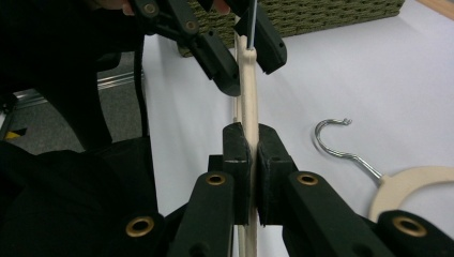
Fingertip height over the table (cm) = 11.5
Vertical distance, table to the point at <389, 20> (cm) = 0.0
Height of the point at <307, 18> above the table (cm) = 2.6
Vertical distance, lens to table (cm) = 20.8
